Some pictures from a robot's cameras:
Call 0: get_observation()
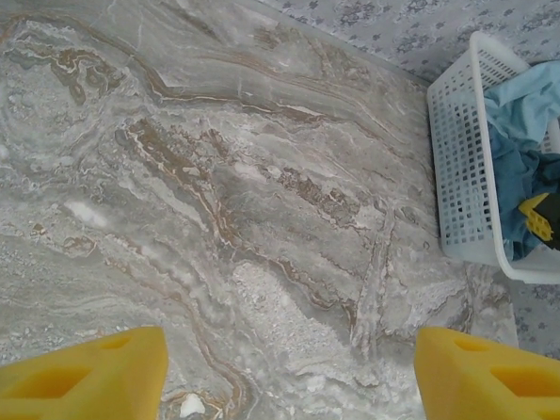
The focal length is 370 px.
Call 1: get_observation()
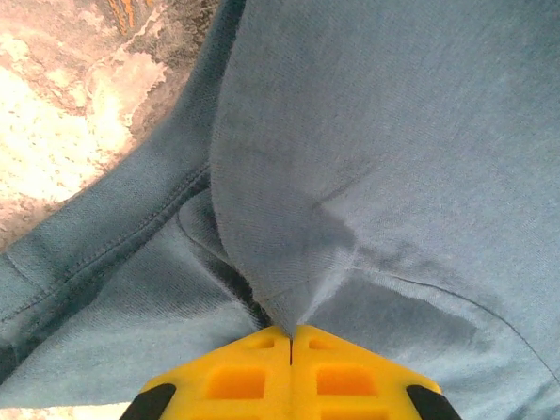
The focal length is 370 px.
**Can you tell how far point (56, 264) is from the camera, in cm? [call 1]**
~11.4 centimeters

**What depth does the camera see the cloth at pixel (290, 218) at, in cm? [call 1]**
~10.9 centimeters

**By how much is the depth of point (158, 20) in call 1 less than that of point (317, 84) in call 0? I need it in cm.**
36.7 centimeters

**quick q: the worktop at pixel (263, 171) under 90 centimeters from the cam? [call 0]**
yep

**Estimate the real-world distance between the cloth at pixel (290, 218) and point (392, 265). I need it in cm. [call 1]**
~4.7 centimeters

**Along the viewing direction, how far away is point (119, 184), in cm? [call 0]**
~30.7 centimeters

